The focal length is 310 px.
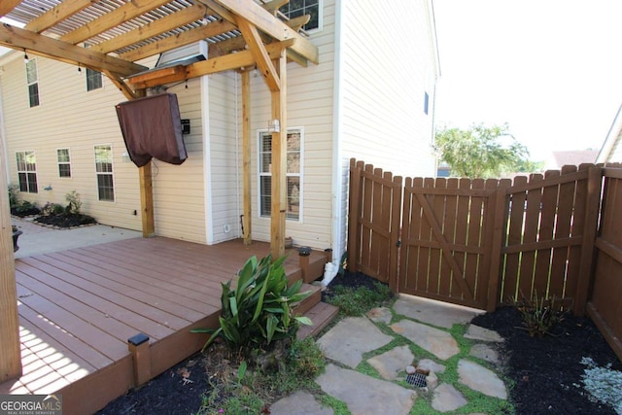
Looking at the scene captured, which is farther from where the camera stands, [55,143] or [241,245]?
[55,143]

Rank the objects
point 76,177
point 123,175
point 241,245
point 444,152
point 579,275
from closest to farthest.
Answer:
point 579,275
point 241,245
point 123,175
point 76,177
point 444,152

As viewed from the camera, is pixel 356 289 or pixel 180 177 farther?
pixel 180 177

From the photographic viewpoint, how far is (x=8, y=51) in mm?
9430

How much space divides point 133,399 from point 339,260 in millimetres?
3200

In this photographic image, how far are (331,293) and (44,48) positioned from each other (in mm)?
5195

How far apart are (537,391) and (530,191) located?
212 centimetres

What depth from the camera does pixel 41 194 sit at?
9.45 m

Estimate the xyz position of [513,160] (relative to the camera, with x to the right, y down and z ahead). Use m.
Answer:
(14.00, -3.22, 21.47)

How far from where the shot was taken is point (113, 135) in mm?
6969

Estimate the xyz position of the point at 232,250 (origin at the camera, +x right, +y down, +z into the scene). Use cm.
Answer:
(-125, 68, 495)

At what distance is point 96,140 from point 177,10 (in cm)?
481

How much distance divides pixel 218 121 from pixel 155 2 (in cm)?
206

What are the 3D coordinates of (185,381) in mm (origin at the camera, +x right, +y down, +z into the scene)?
(-949, 1312, 2344)

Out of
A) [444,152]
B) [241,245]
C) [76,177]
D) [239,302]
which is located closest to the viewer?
[239,302]

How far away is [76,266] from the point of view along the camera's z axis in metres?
4.17

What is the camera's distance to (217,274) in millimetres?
3822

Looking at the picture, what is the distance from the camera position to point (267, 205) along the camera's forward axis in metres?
5.48

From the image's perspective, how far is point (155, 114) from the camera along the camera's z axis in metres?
4.86

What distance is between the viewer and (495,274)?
3.73 m

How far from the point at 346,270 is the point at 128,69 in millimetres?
5063

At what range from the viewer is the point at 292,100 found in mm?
4953

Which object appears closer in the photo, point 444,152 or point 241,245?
point 241,245
